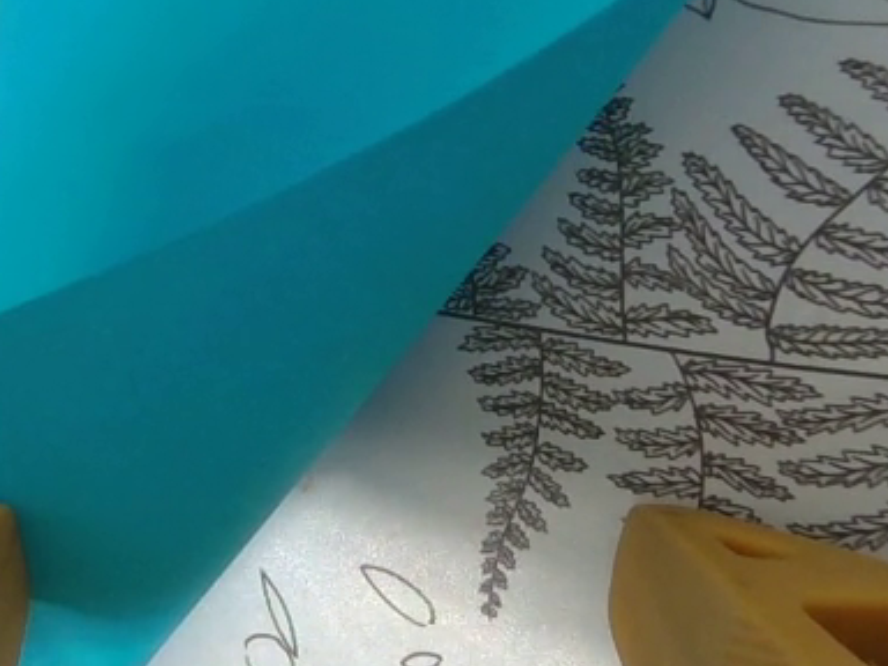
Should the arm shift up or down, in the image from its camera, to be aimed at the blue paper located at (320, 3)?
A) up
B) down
A
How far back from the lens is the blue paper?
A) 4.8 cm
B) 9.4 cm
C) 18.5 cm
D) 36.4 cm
B
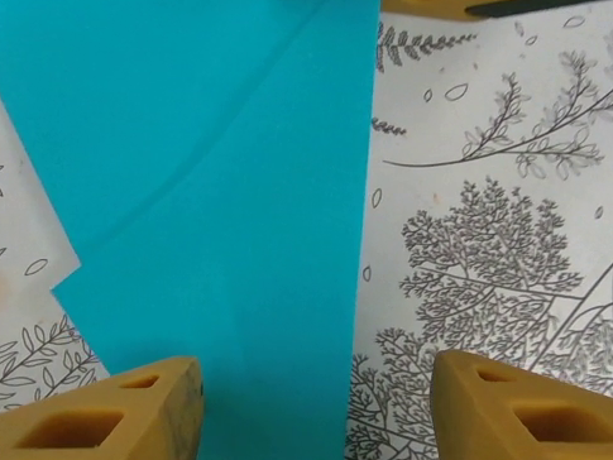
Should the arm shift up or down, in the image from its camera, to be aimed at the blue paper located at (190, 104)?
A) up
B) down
A
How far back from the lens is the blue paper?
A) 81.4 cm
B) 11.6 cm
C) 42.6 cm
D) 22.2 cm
B
